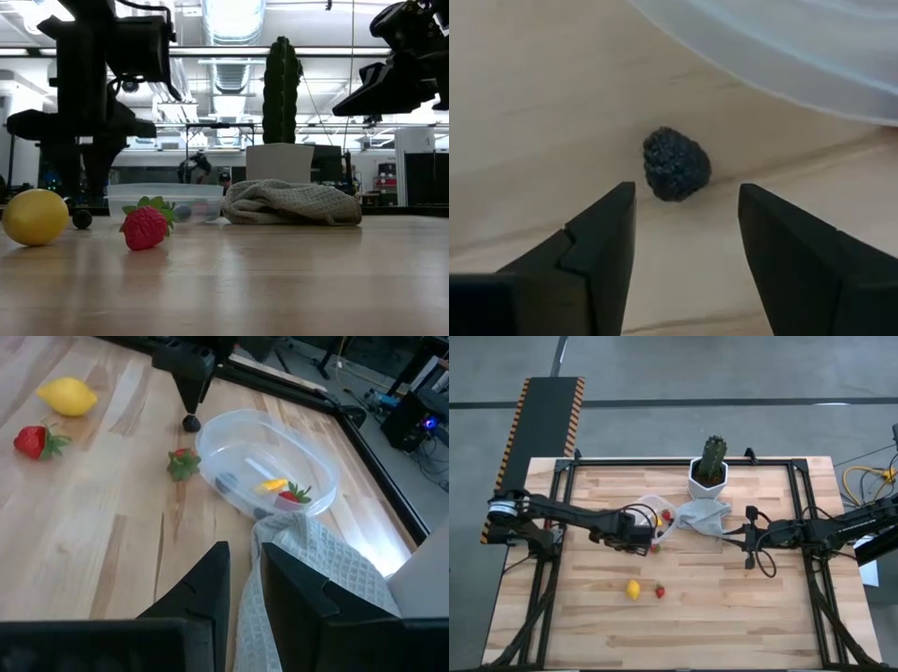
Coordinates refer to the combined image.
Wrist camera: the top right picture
Operator: Do you know how far the fingertips are from the small dark berry at pixel (x=675, y=163)?
Robot: 1.2 inches
